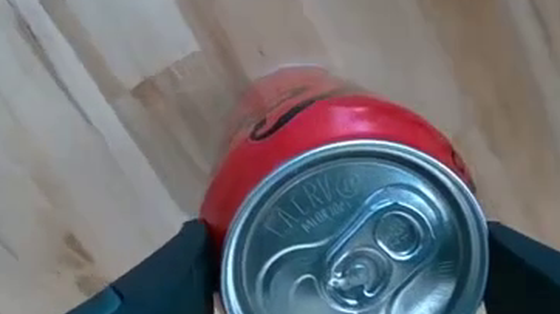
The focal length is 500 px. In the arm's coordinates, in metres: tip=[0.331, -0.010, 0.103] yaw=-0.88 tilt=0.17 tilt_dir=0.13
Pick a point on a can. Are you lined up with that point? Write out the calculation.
Can: at (342, 217)
Going straight down, the gripper lands at: (361, 243)
Error right in the image ≈ -0.006 m
Error up in the image ≈ 0.009 m
Image right, in the arm's axes = (cos(yaw), sin(yaw)) = (cos(-0.88), sin(-0.88)) = (0.637, -0.771)
Image up, in the arm's axes = (-sin(yaw), cos(yaw)) = (0.771, 0.637)
Move = error right · image right + error up · image up = -0.006 · (0.637, -0.771) + 0.009 · (0.771, 0.637) = (0.003, 0.010) m
Target = tip + move = (0.331, -0.010) + (0.003, 0.010) = (0.334, 0.000) m
Length of the move = √(0.003² + 0.010²) = 0.010 m
Lined up (within 0.02 m)? 0.010 < 0.02, so yes
